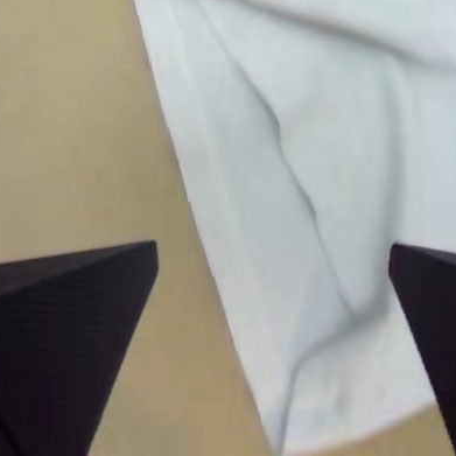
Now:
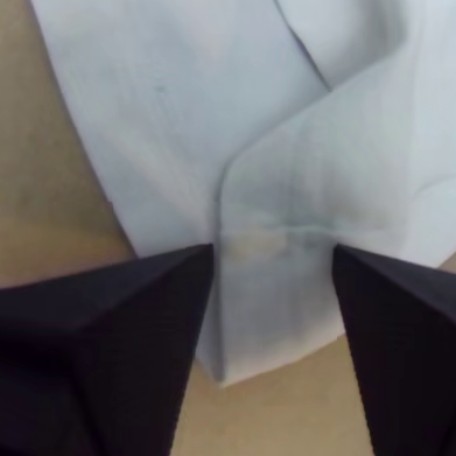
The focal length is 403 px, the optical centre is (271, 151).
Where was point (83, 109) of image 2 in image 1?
[244, 330]
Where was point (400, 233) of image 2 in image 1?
[393, 396]
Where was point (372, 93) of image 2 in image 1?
[387, 327]
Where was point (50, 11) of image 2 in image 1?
[231, 284]
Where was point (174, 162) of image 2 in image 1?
[282, 356]
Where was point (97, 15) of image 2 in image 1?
[253, 288]
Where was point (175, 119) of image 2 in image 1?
[285, 338]
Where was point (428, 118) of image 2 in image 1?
hidden
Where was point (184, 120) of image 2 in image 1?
[290, 338]
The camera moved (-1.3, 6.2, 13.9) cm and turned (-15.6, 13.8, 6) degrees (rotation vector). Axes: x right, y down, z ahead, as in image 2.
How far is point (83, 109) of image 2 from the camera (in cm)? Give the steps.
Same point in image 1: (244, 330)
Lens distortion: too large to triangulate
Estimated depth ~ 10.3 cm
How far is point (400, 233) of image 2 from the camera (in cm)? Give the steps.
Same point in image 1: (393, 396)
Lens distortion: too large to triangulate
Estimated depth ~ 14.5 cm
